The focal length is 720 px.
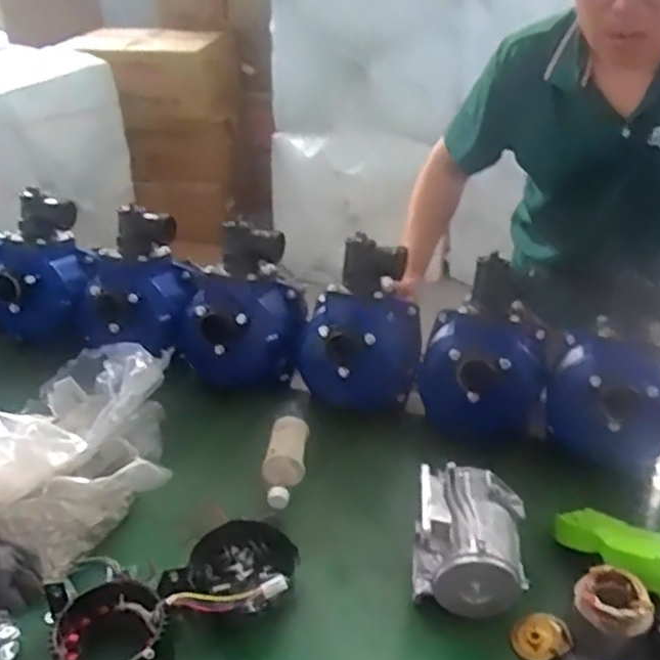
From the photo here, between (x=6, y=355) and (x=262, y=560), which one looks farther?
(x=6, y=355)

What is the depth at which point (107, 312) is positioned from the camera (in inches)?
54.25

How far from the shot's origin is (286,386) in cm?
136.7

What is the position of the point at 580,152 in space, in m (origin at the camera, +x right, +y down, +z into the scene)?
(0.422, -0.298, 1.224)

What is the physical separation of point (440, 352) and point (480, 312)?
0.093 m

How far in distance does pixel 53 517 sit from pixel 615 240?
101.1 cm

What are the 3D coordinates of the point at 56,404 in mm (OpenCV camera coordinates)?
(-465, 127, 1232)

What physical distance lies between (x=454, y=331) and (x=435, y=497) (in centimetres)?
32.3

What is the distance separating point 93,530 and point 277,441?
0.304 m

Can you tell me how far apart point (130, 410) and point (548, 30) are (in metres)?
0.910

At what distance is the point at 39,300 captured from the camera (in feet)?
4.858

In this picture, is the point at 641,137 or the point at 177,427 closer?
the point at 641,137

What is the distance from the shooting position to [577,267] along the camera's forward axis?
131.4 centimetres

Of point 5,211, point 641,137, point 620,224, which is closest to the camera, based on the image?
point 641,137

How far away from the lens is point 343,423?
4.148 feet

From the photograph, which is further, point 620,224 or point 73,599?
point 620,224

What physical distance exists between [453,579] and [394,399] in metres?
0.417

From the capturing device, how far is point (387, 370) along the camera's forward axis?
1229 mm

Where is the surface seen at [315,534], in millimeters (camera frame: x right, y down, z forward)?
(-21, 303, 1069)

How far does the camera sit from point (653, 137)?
1106 mm

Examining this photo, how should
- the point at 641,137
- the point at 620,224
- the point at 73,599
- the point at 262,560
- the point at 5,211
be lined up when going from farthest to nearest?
the point at 5,211
the point at 620,224
the point at 641,137
the point at 262,560
the point at 73,599

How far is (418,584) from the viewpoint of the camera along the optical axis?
0.948 meters

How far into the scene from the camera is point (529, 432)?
1212mm
